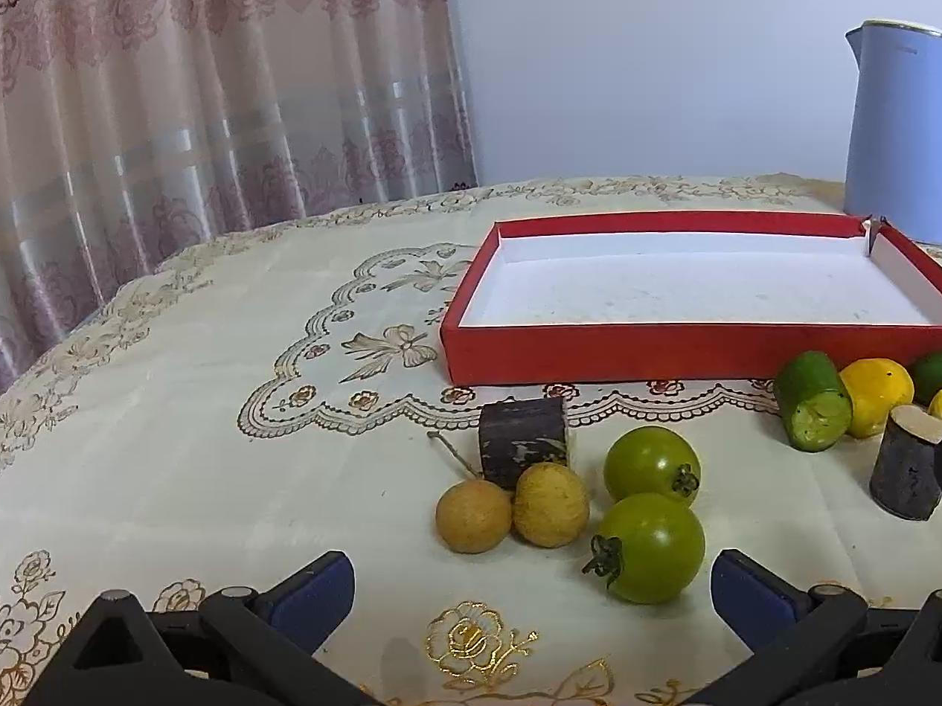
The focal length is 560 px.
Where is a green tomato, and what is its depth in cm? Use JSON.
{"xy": [648, 544], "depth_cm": 15.9}
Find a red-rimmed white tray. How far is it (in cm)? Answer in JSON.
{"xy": [656, 295], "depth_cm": 35.1}
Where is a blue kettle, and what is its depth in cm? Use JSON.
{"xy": [912, 171], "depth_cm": 41.5}
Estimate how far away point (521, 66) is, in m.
1.135
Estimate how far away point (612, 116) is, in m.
1.138
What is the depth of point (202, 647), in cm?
8.1
